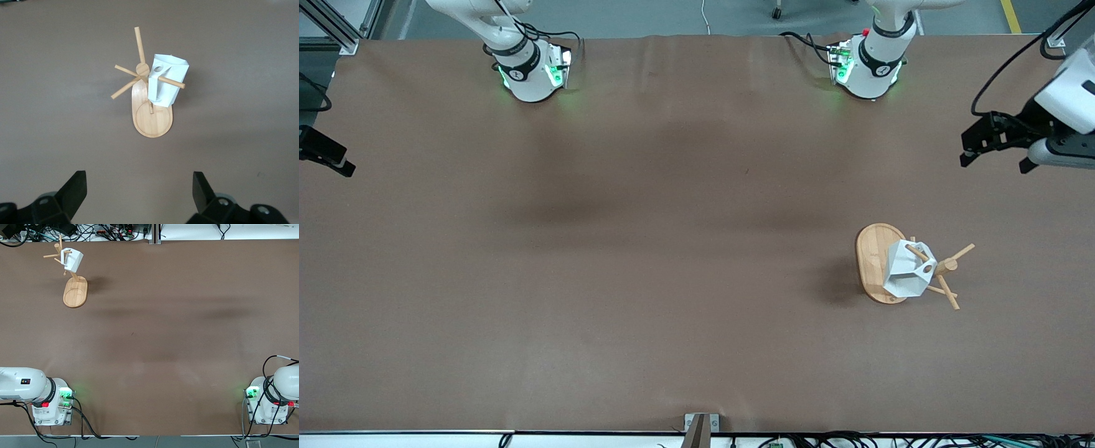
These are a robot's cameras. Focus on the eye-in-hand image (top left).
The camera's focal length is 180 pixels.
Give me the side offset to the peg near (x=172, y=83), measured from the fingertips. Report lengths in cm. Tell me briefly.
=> Just about 5.1 centimetres right.
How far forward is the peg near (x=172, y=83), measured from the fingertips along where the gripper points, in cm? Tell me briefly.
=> About 19.7 centimetres along the axis.
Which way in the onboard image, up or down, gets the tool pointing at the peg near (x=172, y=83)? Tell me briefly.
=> Direction: up.
